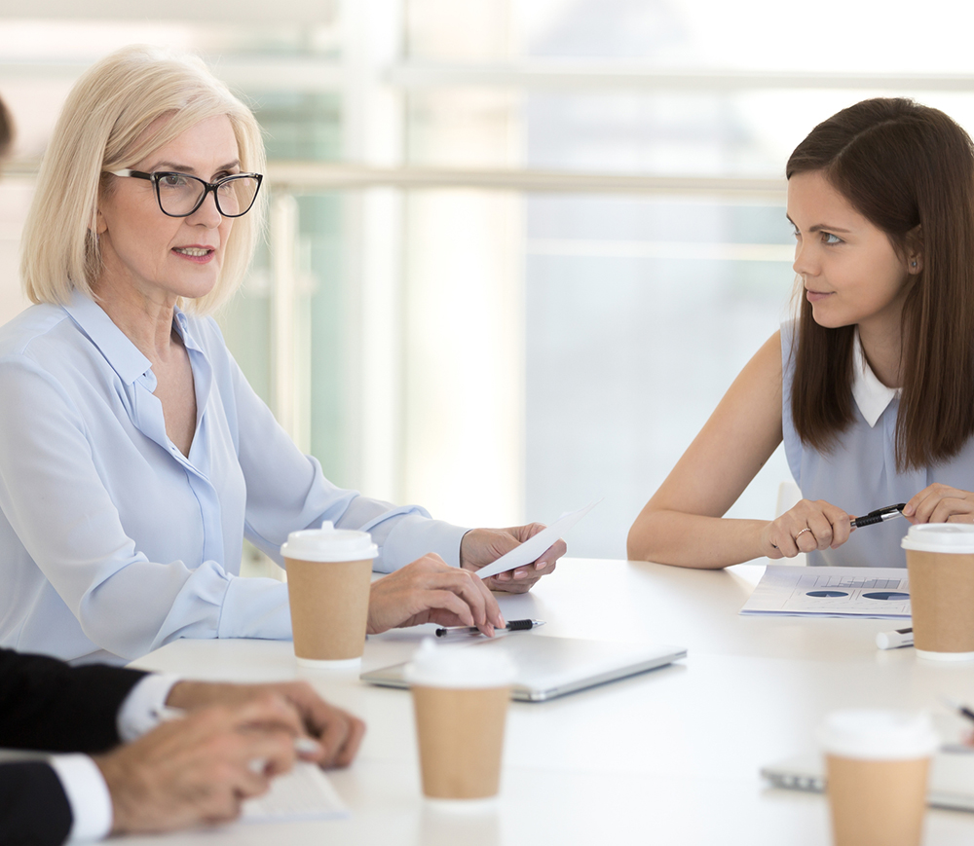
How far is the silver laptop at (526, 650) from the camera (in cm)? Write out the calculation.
Endpoints: (360, 677), (685, 650)
Actual span ≈ 34.7 cm
Span in pixels = √((685 − 360)² + (677 − 650)²) = 326 px
Focal length ≈ 3210 px
Depth = focal length × actual span / span in pixels = 3210 × 34.7 / 326 = 341.7 cm
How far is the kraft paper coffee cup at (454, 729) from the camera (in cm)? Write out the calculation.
Endpoints: (460, 647), (460, 800)
Actual span ≈ 14.2 cm
Span in pixels = 800 − 647 = 153 px
Depth = focal length × actual span / span in pixels = 3210 × 14.2 / 153 = 297.9 cm
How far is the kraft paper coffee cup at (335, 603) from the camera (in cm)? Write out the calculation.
Endpoints: (329, 520), (308, 666)
Actual span ≈ 15.7 cm
Span in pixels = √((329 − 308)² + (666 − 520)²) = 148 px
Depth = focal length × actual span / span in pixels = 3210 × 15.7 / 148 = 340.5 cm
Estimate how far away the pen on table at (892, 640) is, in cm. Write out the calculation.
Endpoints: (875, 642), (914, 636)
Actual span ≈ 4.3 cm
Span in pixels = √((914 − 875)² + (642 − 636)²) = 39 px
Depth = focal length × actual span / span in pixels = 3210 × 4.3 / 39 = 353.9 cm
